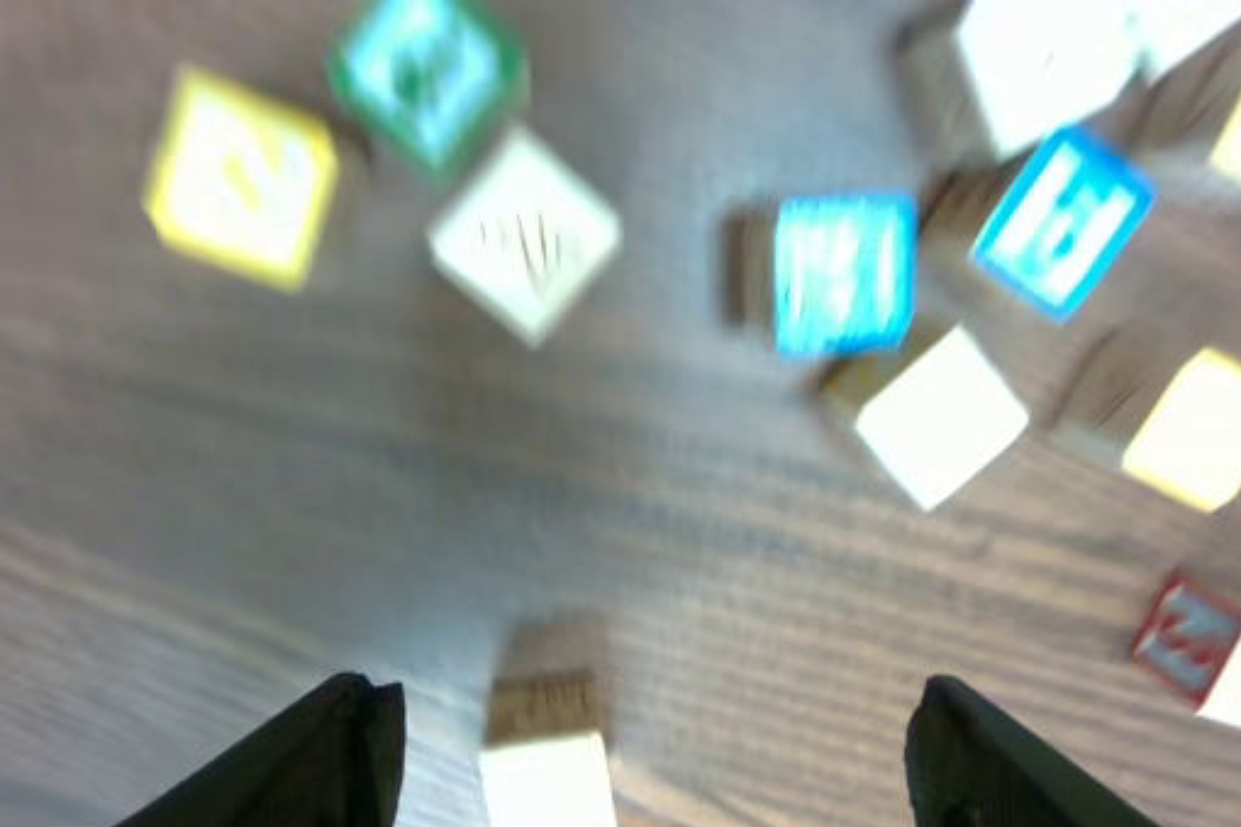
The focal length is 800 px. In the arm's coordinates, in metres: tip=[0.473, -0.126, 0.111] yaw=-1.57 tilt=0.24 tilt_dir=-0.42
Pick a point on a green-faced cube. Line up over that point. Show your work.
Green-faced cube: at (425, 64)
Where the gripper would land: (577, 466)
Offset right in the picture ≈ -0.031 m
Offset up in the picture ≈ 0.089 m
Picture right, in the arm's axes = (cos(yaw), sin(yaw)) = (cos(-1.57), sin(-1.57)) = (0.001, -1.000)
Picture up, in the arm's axes = (-sin(yaw), cos(yaw)) = (1.000, 0.001)
Move = offset right * picture right + offset up * picture up = -0.031 * (0.001, -1.000) + 0.089 * (1.000, 0.001) = (0.089, 0.031) m
New position = tip + move = (0.473, -0.126) + (0.089, 0.031) = (0.562, -0.095) m
Distance to move = sqrt(0.089^2 + 0.031^2) = 0.094 m
Already lined up (within 0.02 m)? 0.094 >= 0.02, so no
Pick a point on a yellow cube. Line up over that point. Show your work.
Yellow cube: at (242, 181)
Where the gripper would land: (577, 466)
Offset right in the picture ≈ -0.067 m
Offset up in the picture ≈ 0.067 m
Picture right, in the arm's axes = (cos(yaw), sin(yaw)) = (cos(-1.57), sin(-1.57)) = (0.001, -1.000)
Picture up, in the arm's axes = (-sin(yaw), cos(yaw)) = (1.000, 0.001)
Move = offset right * picture right + offset up * picture up = -0.067 * (0.001, -1.000) + 0.067 * (1.000, 0.001) = (0.067, 0.067) m
New position = tip + move = (0.473, -0.126) + (0.067, 0.067) = (0.540, -0.059) m
Distance to move = sqrt(0.067^2 + 0.067^2) = 0.095 m
Already lined up (within 0.02 m)? 0.095 >= 0.02, so no
